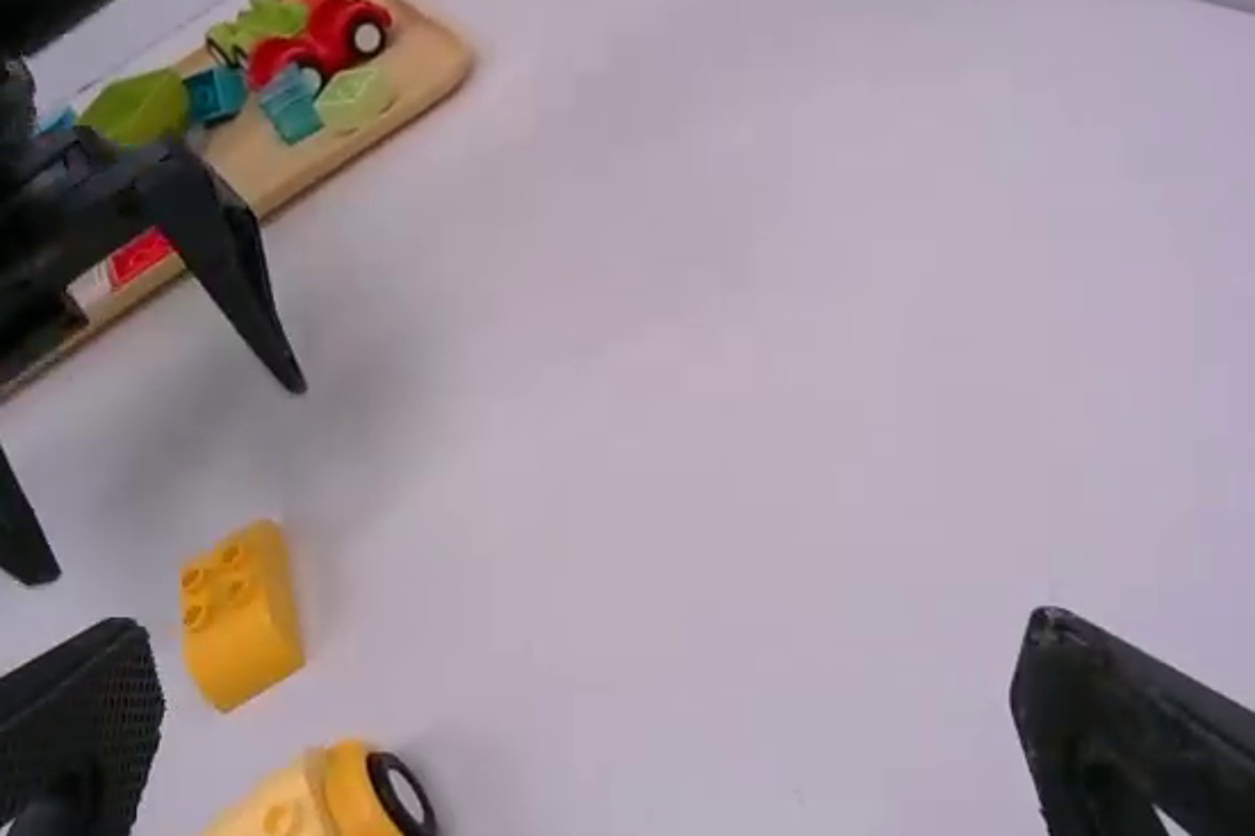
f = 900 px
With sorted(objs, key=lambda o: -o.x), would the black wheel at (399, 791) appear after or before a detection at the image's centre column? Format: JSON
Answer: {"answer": "after"}
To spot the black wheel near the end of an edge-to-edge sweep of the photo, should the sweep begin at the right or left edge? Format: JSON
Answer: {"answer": "right"}
